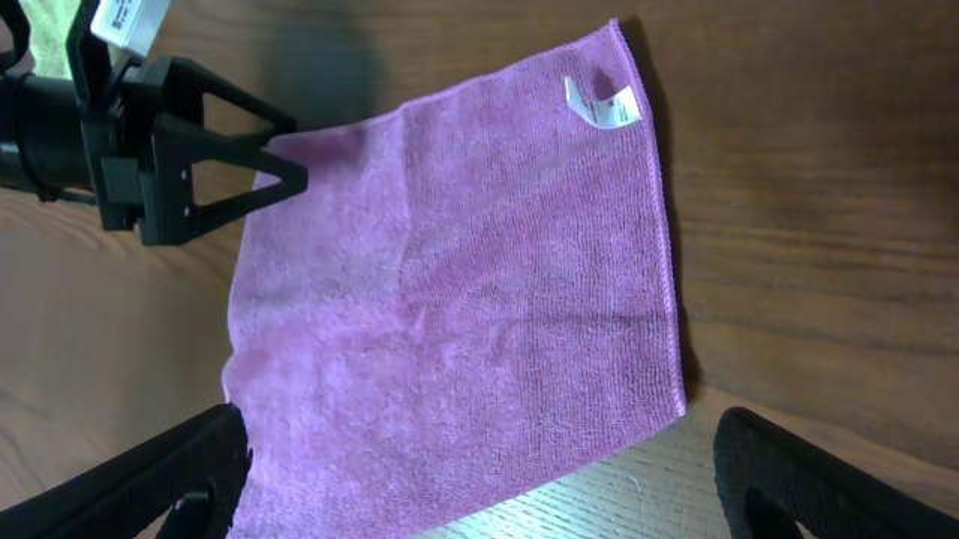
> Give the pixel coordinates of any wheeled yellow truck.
Not in this picture.
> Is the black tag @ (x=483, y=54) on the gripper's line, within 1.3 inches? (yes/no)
No black tag in view.
